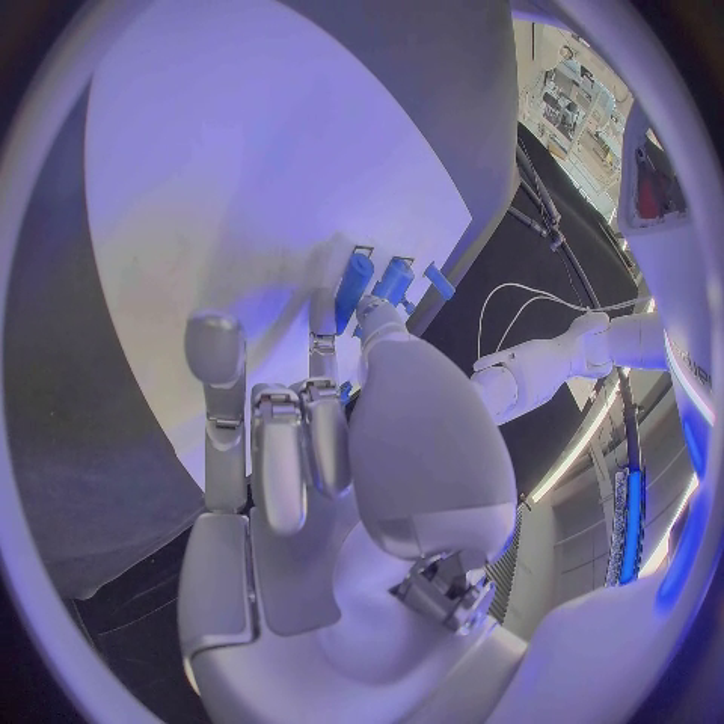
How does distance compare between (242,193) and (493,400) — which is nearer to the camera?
(242,193)

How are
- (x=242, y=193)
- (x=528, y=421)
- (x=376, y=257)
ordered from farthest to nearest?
(x=528, y=421) > (x=376, y=257) > (x=242, y=193)

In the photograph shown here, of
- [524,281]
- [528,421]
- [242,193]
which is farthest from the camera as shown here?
[528,421]

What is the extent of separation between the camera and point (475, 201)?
0.22 m

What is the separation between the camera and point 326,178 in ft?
0.25

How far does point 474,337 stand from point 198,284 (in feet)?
2.65

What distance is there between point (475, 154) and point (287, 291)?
0.21m

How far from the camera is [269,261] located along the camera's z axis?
8.7cm

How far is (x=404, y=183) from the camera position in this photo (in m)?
0.11

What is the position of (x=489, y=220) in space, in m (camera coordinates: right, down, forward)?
(0.315, -0.261, 0.369)

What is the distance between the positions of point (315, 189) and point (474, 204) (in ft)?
0.87

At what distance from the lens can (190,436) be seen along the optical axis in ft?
0.38

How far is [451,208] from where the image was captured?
184 millimetres

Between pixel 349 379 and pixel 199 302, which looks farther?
pixel 349 379

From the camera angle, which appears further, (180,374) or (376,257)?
(376,257)

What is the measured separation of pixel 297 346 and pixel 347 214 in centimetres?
8.8

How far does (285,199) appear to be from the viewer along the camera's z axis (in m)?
0.07

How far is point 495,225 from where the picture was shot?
467mm

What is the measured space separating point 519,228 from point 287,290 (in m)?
0.77

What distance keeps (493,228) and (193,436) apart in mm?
747

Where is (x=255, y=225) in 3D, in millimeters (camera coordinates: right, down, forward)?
(-40, -44, 70)

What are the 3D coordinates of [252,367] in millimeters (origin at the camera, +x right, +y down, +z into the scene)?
(-70, 4, 129)

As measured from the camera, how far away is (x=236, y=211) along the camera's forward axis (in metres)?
0.06
